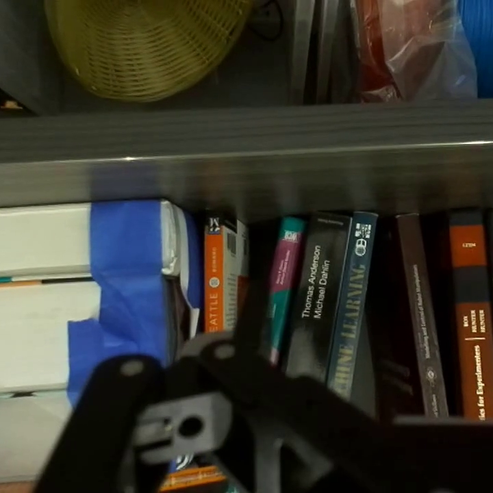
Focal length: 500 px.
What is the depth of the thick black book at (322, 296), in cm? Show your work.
Actual size ≈ 3.5 cm
Endpoints: (297, 292), (338, 299)
Size in pixels = √((338 − 297)² + (299 − 292)²) = 42 px
Distance = focal length × actual size ÷ size in pixels = 500 × 3.5 ÷ 42 = 41.7 cm
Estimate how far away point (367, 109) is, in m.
0.26
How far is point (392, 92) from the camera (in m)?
0.40
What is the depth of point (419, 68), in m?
0.38
